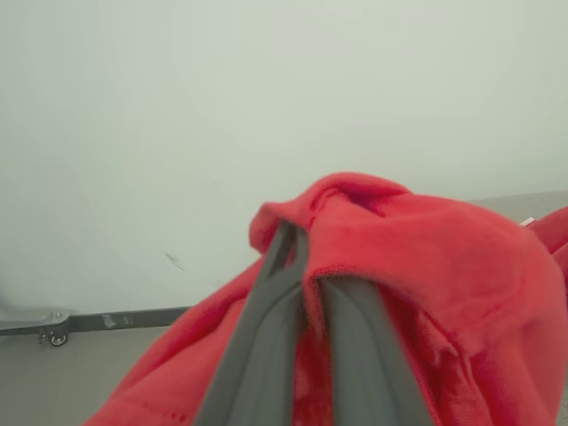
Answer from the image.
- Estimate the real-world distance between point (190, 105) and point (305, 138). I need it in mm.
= 230
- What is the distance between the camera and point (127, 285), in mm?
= 993
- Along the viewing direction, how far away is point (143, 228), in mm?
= 922
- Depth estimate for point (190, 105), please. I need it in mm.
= 799
